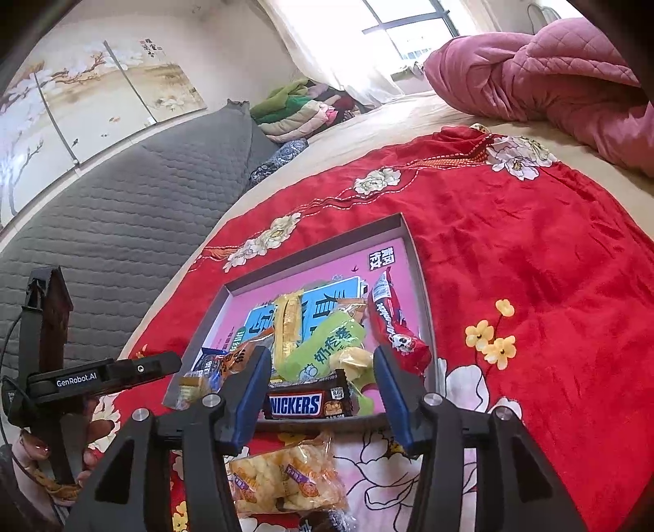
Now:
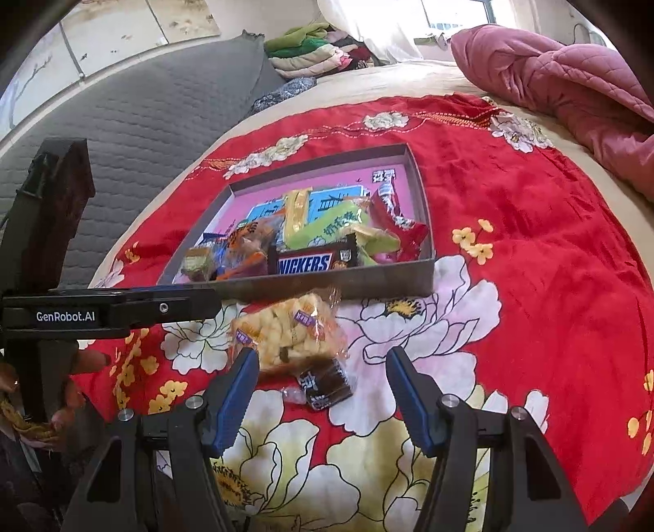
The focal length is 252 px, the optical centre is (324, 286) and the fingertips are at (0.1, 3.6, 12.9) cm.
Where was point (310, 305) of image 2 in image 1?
[299, 461]
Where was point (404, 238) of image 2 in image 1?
[404, 364]
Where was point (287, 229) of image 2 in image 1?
[277, 354]
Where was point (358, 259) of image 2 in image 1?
[351, 397]
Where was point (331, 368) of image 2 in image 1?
[326, 522]
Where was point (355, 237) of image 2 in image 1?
[345, 374]
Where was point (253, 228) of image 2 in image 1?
[240, 358]
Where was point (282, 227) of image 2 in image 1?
[272, 351]
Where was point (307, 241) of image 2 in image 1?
[297, 371]
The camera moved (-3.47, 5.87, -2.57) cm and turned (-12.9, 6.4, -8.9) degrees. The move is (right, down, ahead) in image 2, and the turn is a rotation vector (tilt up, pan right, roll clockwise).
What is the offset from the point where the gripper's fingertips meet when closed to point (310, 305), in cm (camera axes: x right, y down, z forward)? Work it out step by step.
Same point in image 1: (299, 461)
Lens distortion: too large to triangulate
Estimated depth ≈ 16.9 cm
Right of the camera = (x - centre x) · depth / focal length = (310 - 324) · 16.9 / 252 = -0.9 cm
Down from the camera = (y - centre y) · depth / focal length = (305 - 286) · 16.9 / 252 = 1.3 cm
From the fingertips = (right, down, depth) - fingertips = (-0.9, 1.3, 16.9) - (0.1, 3.6, 12.9) = (-1.0, -2.3, 4.0) cm
Between the fingers? no
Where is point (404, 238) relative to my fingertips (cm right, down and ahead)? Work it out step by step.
Same point in image 1: (404, 364)
Lens distortion: too large to triangulate
Estimated depth ≈ 18.6 cm
Right of the camera ≈ 6.2 cm
Down from the camera ≈ -3.7 cm
From the fingertips = (right, down, depth) - fingertips = (6.2, -3.7, 18.6) - (0.1, 3.6, 12.9) = (6.1, -7.3, 5.7) cm
Between the fingers? no
